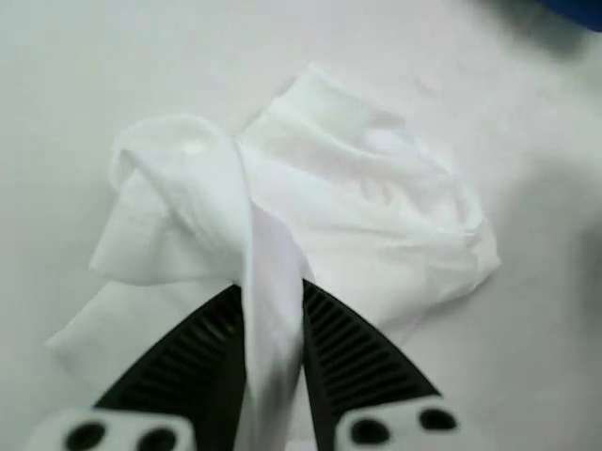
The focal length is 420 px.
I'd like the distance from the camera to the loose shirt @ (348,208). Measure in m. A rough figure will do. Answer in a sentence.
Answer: The z-distance from the camera to the loose shirt @ (348,208) is 0.16 metres.
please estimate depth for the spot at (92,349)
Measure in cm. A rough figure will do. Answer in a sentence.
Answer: The spot at (92,349) appears at a camera distance of 20 centimetres.
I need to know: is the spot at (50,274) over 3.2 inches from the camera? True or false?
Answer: True.
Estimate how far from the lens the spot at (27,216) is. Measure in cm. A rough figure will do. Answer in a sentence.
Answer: Relative to the camera, the spot at (27,216) sits at a depth of 19 centimetres.
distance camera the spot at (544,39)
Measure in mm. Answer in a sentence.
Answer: The camera sees the spot at (544,39) at a depth of 154 millimetres.
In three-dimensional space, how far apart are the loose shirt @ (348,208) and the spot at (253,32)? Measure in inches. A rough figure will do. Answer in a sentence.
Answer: As the crow flies, the loose shirt @ (348,208) to the spot at (253,32) is 3 inches.
